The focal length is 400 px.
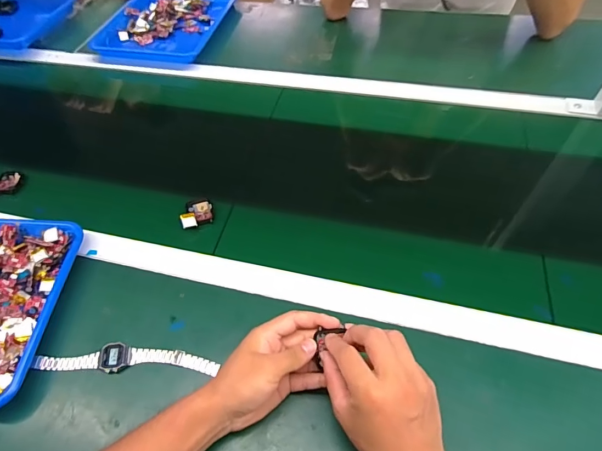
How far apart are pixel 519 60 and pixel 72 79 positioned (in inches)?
40.26

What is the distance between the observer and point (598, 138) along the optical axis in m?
0.729

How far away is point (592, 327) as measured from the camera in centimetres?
47.0

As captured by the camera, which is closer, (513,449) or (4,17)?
(513,449)

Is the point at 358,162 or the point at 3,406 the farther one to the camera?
the point at 358,162

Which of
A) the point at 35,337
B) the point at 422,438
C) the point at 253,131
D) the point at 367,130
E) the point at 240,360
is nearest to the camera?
the point at 422,438

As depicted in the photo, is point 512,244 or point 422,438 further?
point 512,244

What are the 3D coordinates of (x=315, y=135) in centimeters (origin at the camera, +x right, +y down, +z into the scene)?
(3.7, -29.4, 136.0)

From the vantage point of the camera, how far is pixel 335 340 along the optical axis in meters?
0.364

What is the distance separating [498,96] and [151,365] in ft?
2.368

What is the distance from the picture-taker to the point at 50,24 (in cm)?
86.0

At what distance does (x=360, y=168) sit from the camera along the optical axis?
42.06 inches

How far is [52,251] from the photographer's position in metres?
0.478

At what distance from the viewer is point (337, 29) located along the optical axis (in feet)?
2.881

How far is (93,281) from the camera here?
0.469m

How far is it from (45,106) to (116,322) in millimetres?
1564

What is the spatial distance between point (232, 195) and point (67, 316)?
1.070 m

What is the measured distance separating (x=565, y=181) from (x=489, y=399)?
1.785 ft

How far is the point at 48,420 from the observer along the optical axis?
0.380 m

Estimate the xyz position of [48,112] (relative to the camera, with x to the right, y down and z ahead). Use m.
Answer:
(-1.077, -0.478, 1.621)

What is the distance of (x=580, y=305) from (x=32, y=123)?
1.856 m

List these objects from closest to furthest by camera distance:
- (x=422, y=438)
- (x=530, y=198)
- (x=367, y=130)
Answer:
(x=422, y=438) → (x=530, y=198) → (x=367, y=130)

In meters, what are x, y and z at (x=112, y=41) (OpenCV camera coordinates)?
(-0.397, -0.383, 0.824)
